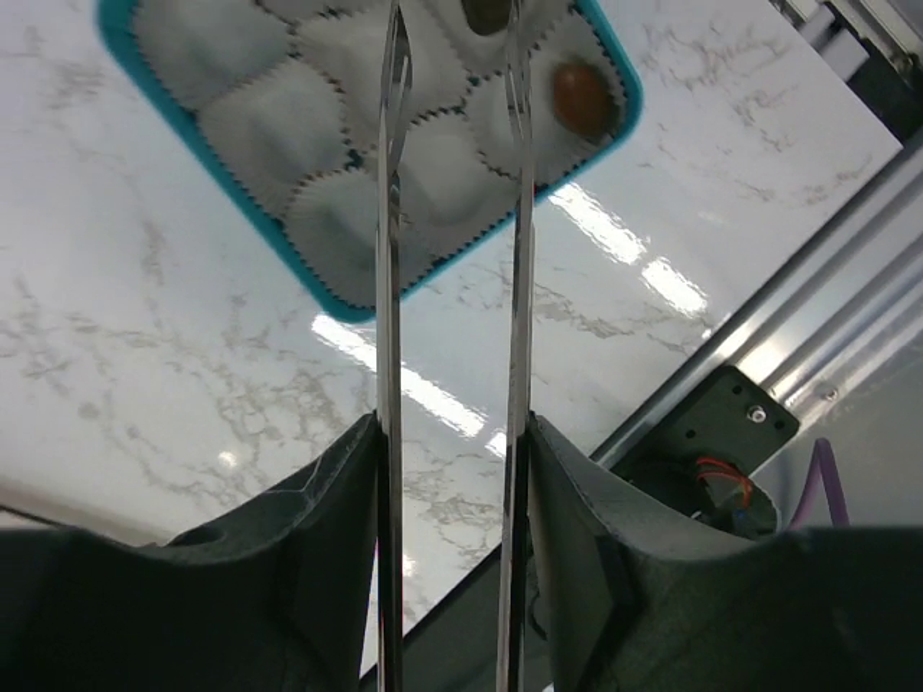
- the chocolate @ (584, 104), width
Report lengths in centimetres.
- Looks like 2.9 cm.
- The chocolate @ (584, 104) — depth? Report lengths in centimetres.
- 28.2 cm, roughly.
